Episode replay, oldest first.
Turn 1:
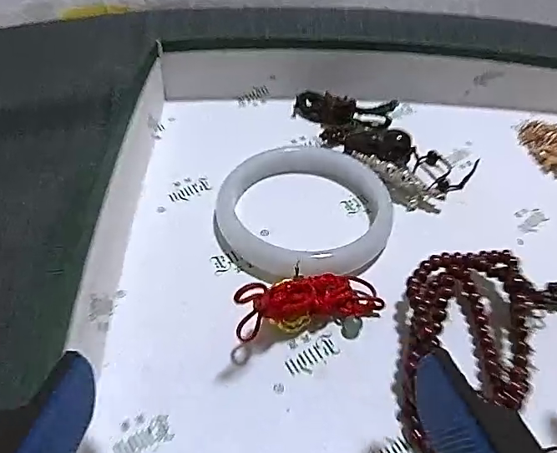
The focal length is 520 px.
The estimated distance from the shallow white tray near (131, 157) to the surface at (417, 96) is 15 centimeters.
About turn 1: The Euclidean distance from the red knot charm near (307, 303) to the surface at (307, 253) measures 2 centimeters.
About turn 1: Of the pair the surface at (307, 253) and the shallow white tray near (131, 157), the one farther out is the shallow white tray near (131, 157).
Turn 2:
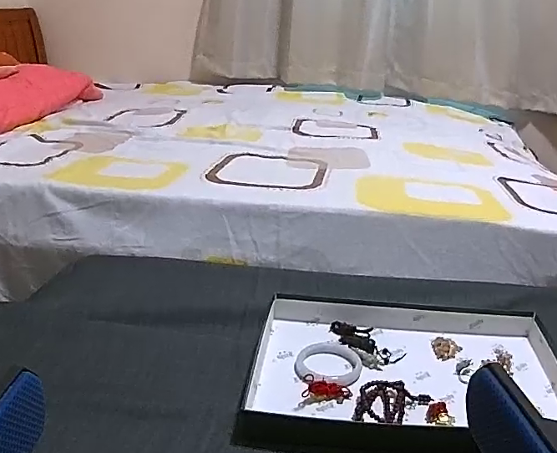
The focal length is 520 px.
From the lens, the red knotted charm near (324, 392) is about 48 centimeters away.
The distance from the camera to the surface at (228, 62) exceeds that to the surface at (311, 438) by 164 centimeters.
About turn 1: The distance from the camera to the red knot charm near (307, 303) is 16 centimeters.
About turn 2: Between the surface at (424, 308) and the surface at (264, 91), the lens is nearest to the surface at (424, 308).
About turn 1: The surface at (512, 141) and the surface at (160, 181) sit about 18 centimeters from each other.
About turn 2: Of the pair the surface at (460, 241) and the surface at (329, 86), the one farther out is the surface at (329, 86).
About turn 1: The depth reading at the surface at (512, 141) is 25 centimeters.
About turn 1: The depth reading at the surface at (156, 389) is 15 centimeters.
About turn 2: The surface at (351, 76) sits 200 centimeters from the camera.
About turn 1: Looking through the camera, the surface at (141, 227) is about 20 centimeters away.
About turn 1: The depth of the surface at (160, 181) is 22 centimeters.
